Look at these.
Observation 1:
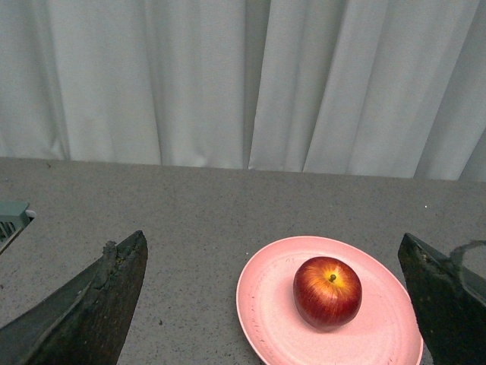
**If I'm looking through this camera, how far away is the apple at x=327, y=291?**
About 0.336 m.

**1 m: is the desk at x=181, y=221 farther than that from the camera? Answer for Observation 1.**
No.

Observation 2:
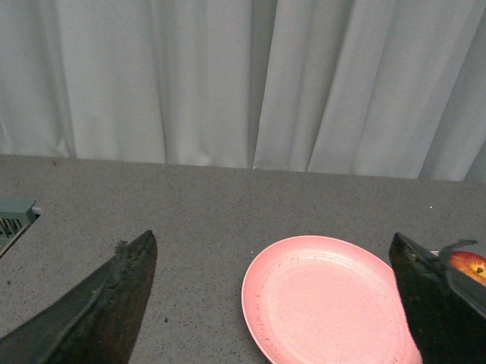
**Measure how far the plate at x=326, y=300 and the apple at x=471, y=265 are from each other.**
About 0.187 m.

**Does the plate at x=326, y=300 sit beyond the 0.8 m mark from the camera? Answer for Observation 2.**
No.

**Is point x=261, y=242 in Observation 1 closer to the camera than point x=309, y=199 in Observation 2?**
Yes.

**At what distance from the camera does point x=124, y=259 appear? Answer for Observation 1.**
About 0.082 m.

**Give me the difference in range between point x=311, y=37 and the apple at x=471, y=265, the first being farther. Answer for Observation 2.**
About 0.171 m.

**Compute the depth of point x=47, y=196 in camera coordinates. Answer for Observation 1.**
About 0.567 m.

